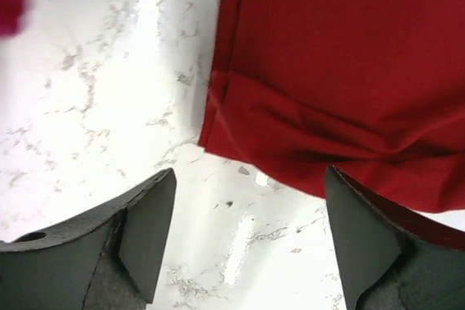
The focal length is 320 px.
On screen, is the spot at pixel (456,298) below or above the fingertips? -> below
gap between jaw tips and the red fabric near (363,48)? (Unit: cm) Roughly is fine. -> ~13 cm
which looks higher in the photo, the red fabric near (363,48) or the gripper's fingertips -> the red fabric near (363,48)
